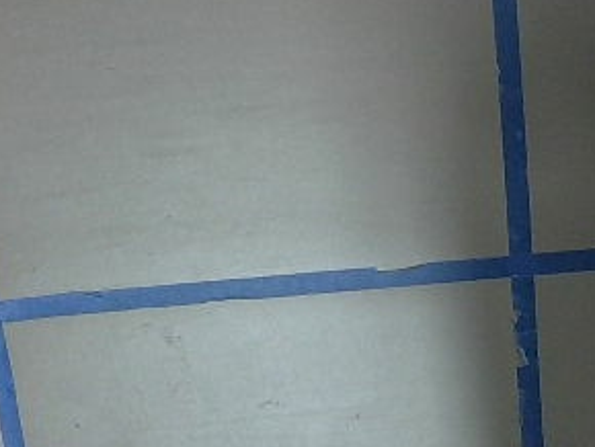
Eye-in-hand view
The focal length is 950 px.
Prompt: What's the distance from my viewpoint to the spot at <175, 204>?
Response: 42.5 centimetres

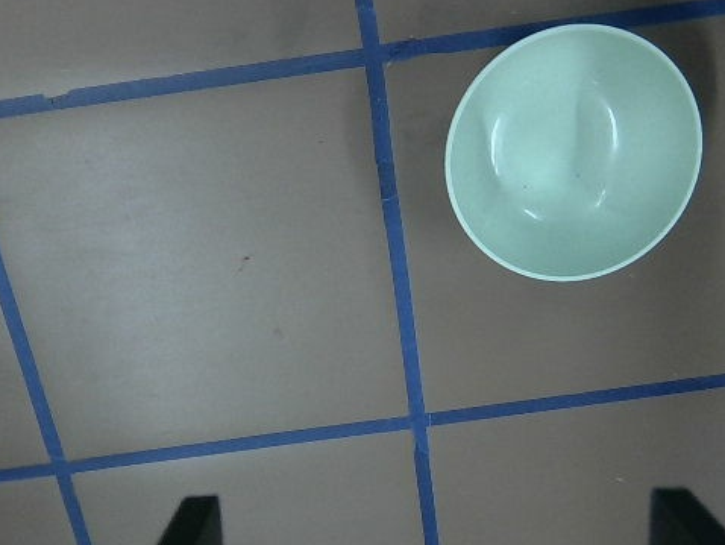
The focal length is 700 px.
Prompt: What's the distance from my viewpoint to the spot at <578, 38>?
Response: 35.7 centimetres

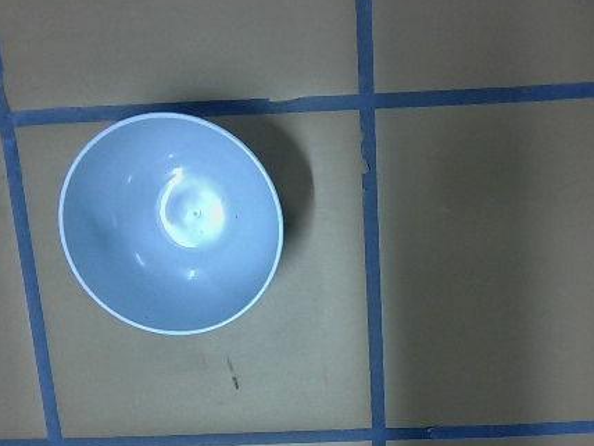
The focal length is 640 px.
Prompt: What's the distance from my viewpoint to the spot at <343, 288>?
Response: 44.9 centimetres

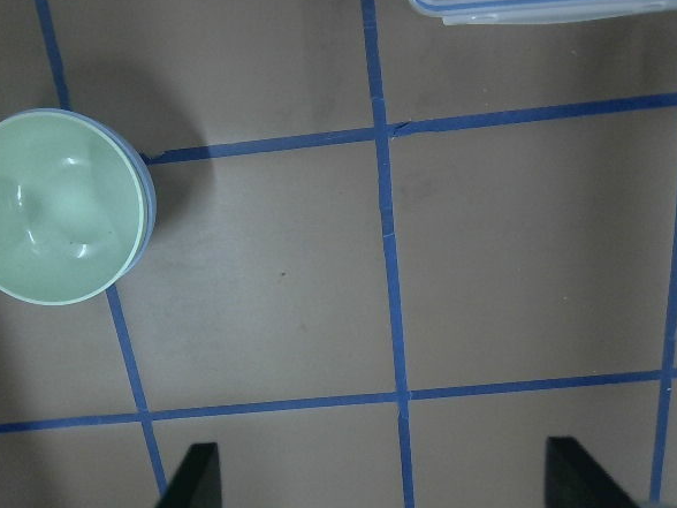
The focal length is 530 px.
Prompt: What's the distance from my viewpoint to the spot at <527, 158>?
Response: 42.2 centimetres

